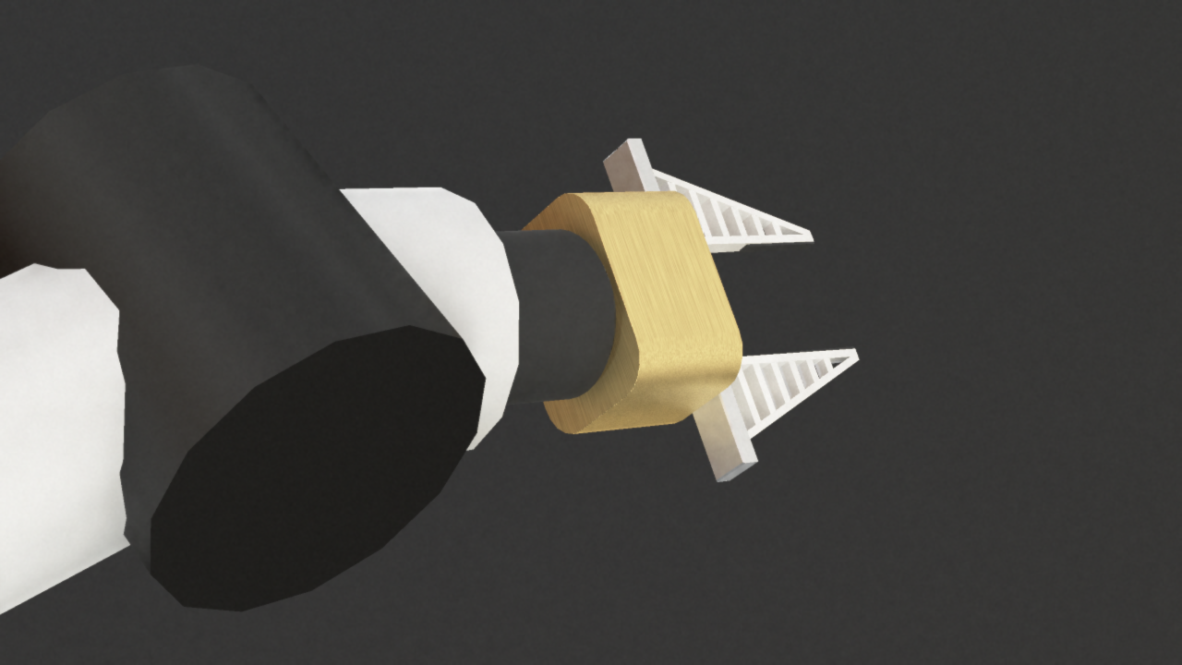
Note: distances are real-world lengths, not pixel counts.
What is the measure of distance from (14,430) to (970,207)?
138.8 cm

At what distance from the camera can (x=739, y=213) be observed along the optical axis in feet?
2.415

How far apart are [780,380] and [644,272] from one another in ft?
0.224

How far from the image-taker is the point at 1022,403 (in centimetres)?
174.4

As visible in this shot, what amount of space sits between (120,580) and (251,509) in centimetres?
114.4

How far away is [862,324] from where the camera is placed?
1.792m

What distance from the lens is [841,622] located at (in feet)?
5.380

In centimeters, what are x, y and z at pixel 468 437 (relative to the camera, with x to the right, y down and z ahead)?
(-3.2, 2.7, 61.1)

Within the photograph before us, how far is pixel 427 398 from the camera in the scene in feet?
1.925

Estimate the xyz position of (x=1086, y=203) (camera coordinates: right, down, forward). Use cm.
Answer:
(39.4, -10.2, 185.5)

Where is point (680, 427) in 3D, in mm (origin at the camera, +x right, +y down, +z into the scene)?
(67, 71, 1742)

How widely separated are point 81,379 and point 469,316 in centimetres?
10.8

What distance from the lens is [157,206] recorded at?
57.3 centimetres

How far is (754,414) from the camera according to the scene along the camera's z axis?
2.295ft

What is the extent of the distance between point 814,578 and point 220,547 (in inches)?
44.10

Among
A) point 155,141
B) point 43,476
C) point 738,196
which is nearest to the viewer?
point 43,476

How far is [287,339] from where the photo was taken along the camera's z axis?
0.547 m

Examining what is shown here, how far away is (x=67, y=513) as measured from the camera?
0.555 m

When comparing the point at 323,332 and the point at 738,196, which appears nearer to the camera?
the point at 323,332

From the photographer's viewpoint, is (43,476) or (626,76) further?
(626,76)

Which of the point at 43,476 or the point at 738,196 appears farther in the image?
the point at 738,196

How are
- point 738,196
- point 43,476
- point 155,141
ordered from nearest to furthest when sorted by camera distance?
point 43,476 → point 155,141 → point 738,196

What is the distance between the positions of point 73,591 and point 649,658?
16.45 inches
